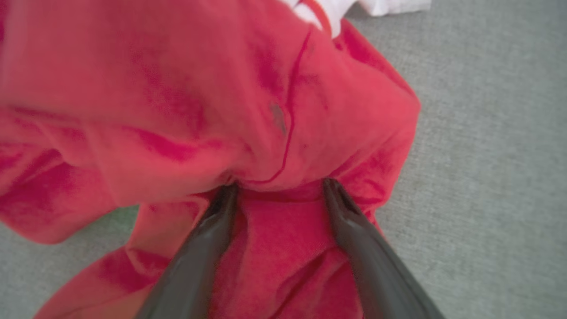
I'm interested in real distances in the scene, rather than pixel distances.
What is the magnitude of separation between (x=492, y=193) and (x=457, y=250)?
38 millimetres

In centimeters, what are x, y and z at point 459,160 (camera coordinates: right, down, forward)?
(10.0, 0.4, 12.3)

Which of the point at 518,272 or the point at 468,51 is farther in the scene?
the point at 468,51

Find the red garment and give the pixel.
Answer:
(177, 89)

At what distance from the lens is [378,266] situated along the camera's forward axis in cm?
6.4

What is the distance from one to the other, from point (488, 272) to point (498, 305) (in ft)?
0.058

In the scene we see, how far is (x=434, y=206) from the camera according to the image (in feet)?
0.391

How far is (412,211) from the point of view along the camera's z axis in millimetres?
119

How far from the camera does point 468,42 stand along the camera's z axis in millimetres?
138

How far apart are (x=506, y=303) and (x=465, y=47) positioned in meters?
0.150

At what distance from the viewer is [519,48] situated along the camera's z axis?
0.450 feet

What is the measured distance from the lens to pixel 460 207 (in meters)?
0.118

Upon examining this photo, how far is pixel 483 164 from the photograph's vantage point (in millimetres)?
122

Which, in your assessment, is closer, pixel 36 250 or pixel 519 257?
pixel 519 257

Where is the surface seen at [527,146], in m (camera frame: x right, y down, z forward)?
(0.144, -0.004, 0.123)

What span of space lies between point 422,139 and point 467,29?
3.41 inches

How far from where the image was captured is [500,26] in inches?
5.55
